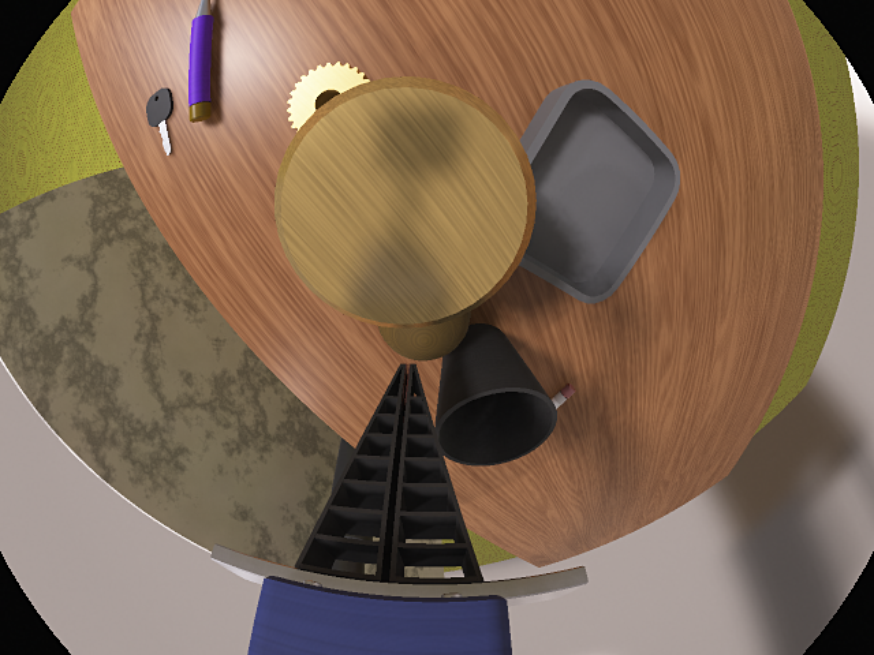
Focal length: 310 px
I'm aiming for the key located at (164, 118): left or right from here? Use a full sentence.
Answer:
Aligning the TCP with the key located at (164, 118) requires a shift to the left.
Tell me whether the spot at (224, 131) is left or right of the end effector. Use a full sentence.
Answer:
Aligning the TCP with the spot at (224, 131) requires a shift to the left.
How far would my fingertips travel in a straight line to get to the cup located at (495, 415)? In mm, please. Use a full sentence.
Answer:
The cup located at (495, 415) is located 95mm from the end effector's fingertips.
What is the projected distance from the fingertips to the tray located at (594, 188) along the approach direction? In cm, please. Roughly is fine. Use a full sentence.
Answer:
Ignoring sideways offset, the tray located at (594, 188) is ahead of the fingertips along the gripper's axis by 7cm.
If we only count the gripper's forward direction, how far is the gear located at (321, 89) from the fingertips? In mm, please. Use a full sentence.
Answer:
In the pointing direction, the distance still to close between the jaws and the gear located at (321, 89) is 45mm.
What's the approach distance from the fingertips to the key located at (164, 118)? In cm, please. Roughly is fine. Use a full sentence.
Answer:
The axial distance from the jaws to the key located at (164, 118) is 6cm.
